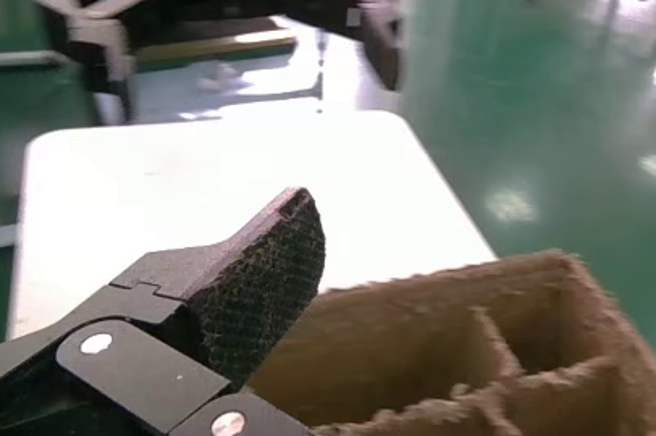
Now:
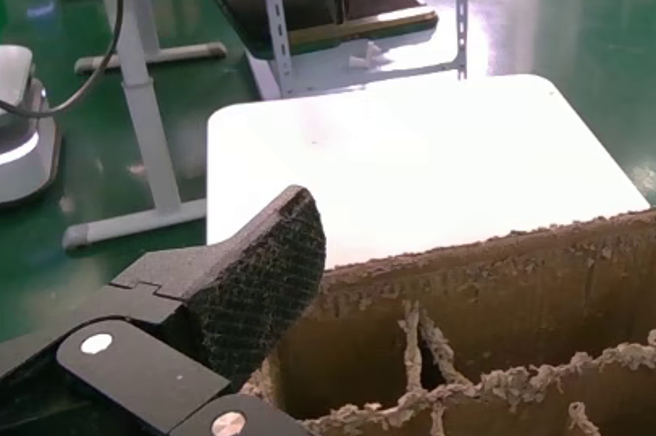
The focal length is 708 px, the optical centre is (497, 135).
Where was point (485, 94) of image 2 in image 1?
[338, 129]
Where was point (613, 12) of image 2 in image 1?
[480, 43]
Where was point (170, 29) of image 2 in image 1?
[0, 28]
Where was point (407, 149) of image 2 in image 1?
[249, 183]
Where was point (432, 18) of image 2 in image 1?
[291, 43]
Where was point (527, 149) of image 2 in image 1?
[373, 187]
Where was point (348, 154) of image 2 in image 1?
[184, 187]
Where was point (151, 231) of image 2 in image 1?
out of view
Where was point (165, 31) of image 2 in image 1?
out of view
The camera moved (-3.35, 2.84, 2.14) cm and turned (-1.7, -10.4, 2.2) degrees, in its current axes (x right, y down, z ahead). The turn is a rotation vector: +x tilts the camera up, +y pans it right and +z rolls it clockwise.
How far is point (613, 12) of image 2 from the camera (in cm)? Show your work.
In image 1: (480, 43)
Lens distortion: small
With the camera's turn undone = (480, 43) rotated by (1.7, 10.4, -2.2) degrees = (606, 19)
Shift in x = 606 − 613 = -7 px, too small to triangulate
Estimated depth ≈ 325.4 cm
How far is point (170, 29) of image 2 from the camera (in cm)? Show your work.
In image 1: (0, 28)
Lens distortion: small
With the camera's turn undone = (0, 28) rotated by (1.7, 10.4, -2.2) degrees = (167, 33)
Shift in y = 33 − 29 = 4 px, too small to triangulate
Estimated depth ≈ 266.7 cm
